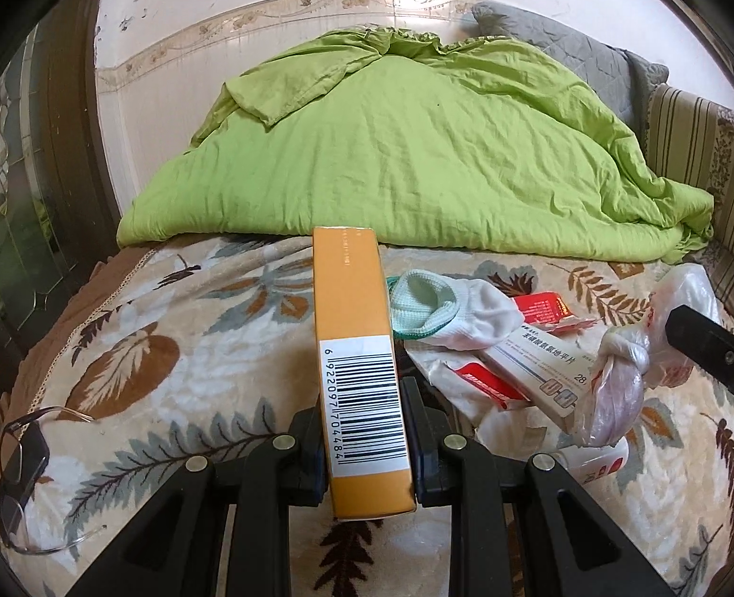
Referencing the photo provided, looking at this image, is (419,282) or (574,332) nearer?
(419,282)

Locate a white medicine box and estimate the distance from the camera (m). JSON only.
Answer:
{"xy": [538, 373], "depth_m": 0.158}

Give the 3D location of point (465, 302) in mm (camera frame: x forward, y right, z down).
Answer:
(202, 71, 2)

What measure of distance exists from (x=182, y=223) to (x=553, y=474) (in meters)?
0.490

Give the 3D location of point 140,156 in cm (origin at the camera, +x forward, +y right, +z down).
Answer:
(66.7, -74.9, -47.9)

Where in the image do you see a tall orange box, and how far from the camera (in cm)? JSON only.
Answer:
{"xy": [357, 335], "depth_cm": 9.3}

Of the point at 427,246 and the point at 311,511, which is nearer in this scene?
the point at 311,511

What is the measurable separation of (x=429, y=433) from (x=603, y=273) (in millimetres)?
449

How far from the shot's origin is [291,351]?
22.4 centimetres

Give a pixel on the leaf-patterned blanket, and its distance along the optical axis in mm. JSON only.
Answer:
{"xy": [181, 373], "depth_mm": 213}

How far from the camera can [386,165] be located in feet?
1.250

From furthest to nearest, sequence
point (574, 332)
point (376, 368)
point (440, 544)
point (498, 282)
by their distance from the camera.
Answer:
point (498, 282) → point (574, 332) → point (440, 544) → point (376, 368)

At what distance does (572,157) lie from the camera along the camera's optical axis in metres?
0.426

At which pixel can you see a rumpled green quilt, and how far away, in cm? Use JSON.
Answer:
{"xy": [409, 154], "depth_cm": 38.4}

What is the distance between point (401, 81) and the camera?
0.417m

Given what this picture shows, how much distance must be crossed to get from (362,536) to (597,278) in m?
0.436

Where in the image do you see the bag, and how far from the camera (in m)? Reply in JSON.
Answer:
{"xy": [613, 388], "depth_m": 0.080}

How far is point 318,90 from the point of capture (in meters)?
0.386

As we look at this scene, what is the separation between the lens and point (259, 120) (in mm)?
391

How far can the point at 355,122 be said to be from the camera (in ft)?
1.271

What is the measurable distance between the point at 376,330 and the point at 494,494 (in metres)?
0.061

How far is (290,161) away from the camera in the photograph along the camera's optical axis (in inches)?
14.94
